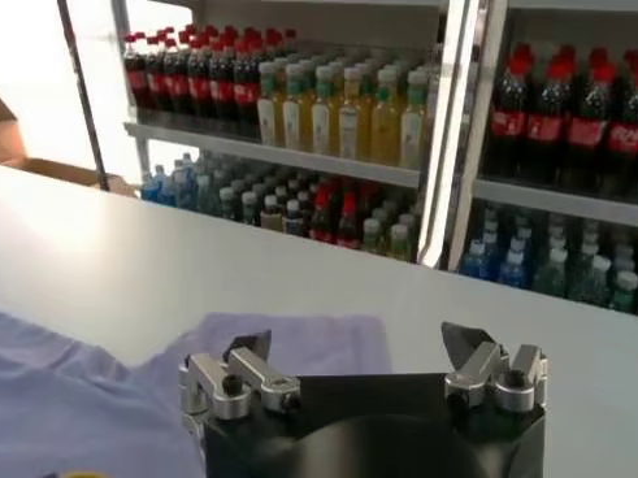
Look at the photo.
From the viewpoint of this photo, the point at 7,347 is 0.35 m away.
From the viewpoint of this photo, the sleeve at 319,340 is 0.35 m away.
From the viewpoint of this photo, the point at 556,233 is 0.93 m away.
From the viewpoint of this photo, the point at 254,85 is 1.05 m away.
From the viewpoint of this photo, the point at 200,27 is 1.33 m away.
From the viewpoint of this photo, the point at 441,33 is 0.72 m away.
